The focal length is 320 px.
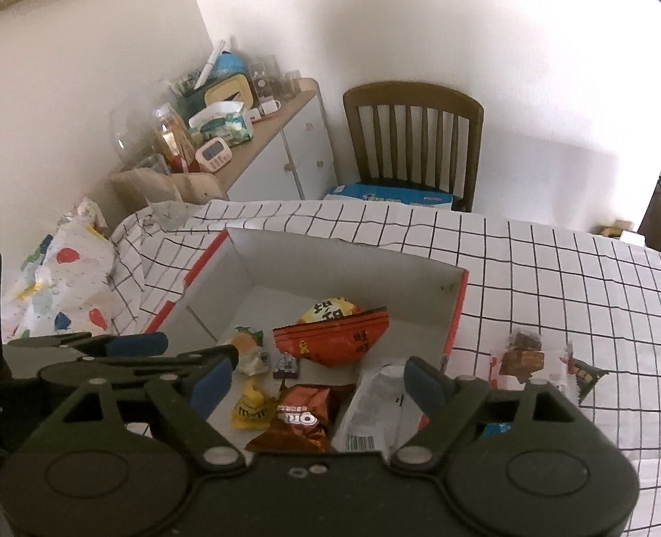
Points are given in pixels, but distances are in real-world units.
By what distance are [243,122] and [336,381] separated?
624mm

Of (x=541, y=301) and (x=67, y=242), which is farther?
(x=67, y=242)

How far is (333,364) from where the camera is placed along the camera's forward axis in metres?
0.305

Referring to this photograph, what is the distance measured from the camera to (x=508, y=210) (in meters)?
1.073

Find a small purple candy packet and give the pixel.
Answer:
(287,364)

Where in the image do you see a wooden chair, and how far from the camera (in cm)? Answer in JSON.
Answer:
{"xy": [414, 144], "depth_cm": 98.4}

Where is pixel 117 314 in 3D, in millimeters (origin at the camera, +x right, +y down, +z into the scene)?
(-351, 73, 457)

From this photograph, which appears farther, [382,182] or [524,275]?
[382,182]

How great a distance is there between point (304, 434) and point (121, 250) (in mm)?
488

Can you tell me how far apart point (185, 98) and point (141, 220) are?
40.1 centimetres

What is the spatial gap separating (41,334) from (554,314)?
27.41 inches

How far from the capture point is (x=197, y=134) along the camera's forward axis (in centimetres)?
67.9

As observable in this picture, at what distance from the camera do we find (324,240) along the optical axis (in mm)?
321

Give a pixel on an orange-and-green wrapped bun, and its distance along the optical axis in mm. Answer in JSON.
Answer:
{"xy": [247, 346], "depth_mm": 339}

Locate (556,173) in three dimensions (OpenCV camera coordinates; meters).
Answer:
(0.770, -0.334, 0.891)

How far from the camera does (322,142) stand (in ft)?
3.362

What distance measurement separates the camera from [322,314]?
30.4cm

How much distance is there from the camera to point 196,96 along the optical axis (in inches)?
28.53

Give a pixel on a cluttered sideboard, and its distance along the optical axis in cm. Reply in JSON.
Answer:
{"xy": [266, 151], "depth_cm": 72.9}

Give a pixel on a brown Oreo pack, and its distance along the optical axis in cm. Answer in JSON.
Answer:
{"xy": [302, 419], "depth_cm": 25.4}

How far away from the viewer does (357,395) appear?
277mm

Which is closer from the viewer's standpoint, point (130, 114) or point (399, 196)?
point (130, 114)
